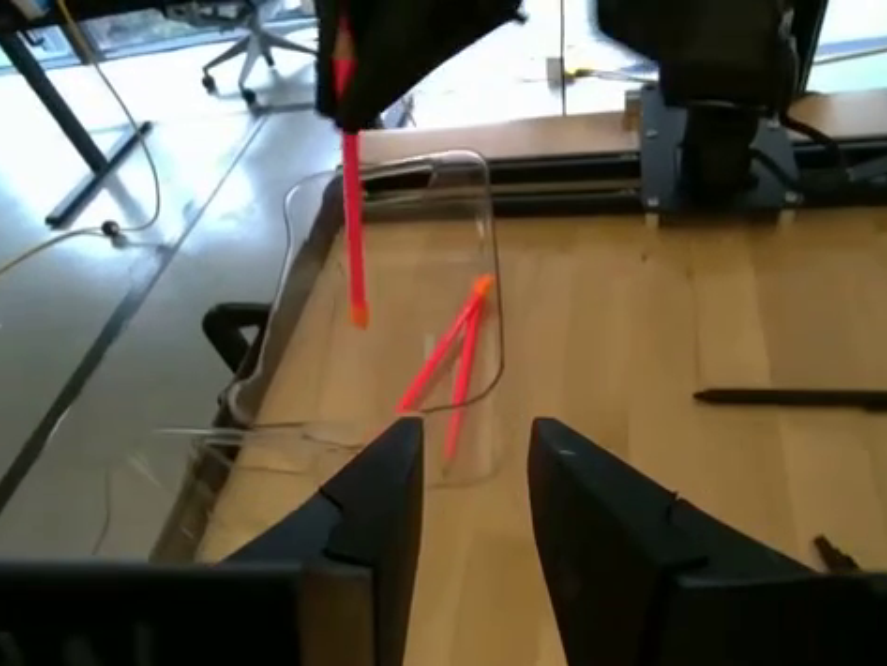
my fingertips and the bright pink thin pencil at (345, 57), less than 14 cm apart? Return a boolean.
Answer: False
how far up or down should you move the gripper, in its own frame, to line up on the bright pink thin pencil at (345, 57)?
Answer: 7.9 cm up
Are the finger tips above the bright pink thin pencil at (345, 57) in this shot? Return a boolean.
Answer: False
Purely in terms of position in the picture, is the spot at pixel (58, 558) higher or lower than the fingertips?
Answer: Lower
